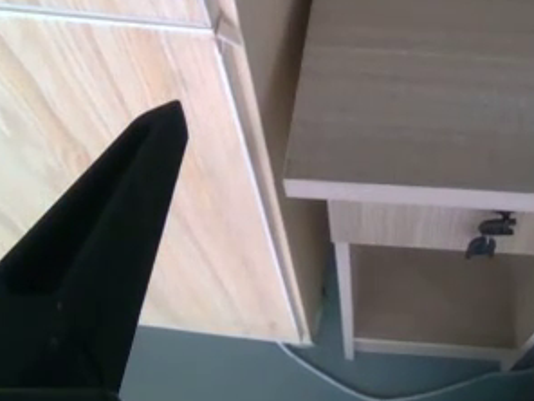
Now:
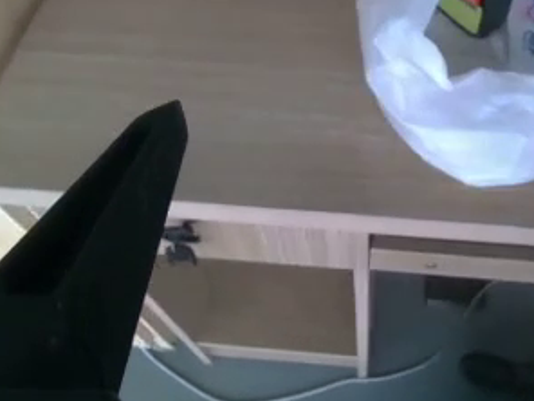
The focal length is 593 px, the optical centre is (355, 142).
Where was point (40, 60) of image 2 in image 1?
[336, 55]
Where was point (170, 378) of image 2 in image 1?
[312, 374]
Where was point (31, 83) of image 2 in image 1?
[335, 78]
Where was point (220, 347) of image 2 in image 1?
[371, 342]
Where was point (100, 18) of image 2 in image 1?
[380, 13]
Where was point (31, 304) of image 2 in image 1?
on the gripper
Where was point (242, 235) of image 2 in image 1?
out of view
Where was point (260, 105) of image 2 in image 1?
out of view
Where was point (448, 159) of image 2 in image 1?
out of view
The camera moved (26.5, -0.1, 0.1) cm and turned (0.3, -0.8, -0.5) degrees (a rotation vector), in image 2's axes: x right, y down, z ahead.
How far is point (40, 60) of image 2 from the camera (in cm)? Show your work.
Same point in image 1: (336, 55)
Lens distortion: small
With the camera's turn undone = (336, 55) rotated by (-0.3, 0.8, 0.5) degrees = (345, 58)
Shift in x = 345 - 40 = 305 px
Pixels from centre = 345 - 355 = -10 px
Depth = (focal length * move right - pixels from centre * move ahead) / shift = (593 * 26.5 - (-10) * 0.1) / 305 = (15714.5 - (-1)) / 305 = 15715.5 / 305 = 51.5 cm
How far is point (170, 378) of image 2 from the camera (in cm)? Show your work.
Same point in image 1: (312, 374)
Lens distortion: small
With the camera's turn undone = (312, 374) rotated by (-0.3, 0.8, 0.5) degrees = (318, 377)
Shift in x = 318 - 170 = 148 px
Pixels from centre = 318 - 355 = -37 px
Depth = (focal length * move right - pixels from centre * move ahead) / shift = (593 * 26.5 - (-37) * 0.1) / 148 = (15714.5 - (-3.7)) / 148 = 15718.2 / 148 = 106.2 cm
